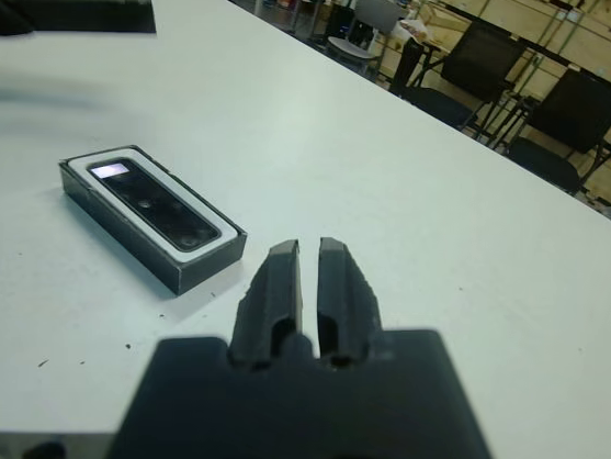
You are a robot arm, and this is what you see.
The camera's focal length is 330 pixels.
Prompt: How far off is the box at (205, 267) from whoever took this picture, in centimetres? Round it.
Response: From where the picture was taken, the box at (205, 267) is about 18 centimetres away.

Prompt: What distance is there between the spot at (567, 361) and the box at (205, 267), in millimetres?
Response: Going straight from the spot at (567, 361) to the box at (205, 267) covers 260 millimetres.

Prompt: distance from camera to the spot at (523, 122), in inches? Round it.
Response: The distance from the camera to the spot at (523, 122) is 86 inches.

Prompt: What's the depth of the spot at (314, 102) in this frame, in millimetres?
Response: Looking through the camera, the spot at (314, 102) is about 469 millimetres away.

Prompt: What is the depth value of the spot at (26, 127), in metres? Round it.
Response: The spot at (26, 127) appears at a camera distance of 0.24 metres.

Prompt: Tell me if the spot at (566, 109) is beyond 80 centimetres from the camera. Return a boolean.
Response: true

